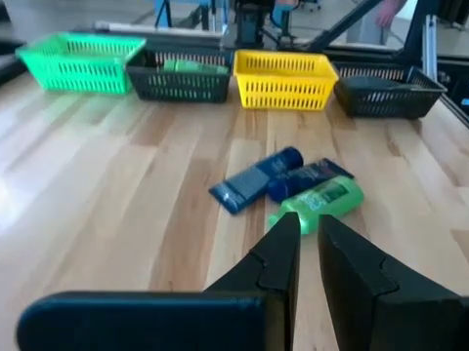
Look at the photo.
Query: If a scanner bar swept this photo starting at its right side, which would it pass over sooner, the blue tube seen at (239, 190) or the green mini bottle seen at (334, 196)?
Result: the green mini bottle
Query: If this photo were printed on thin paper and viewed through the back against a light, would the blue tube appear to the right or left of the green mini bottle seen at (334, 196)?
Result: right
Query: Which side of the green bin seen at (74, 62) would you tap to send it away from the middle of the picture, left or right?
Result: right
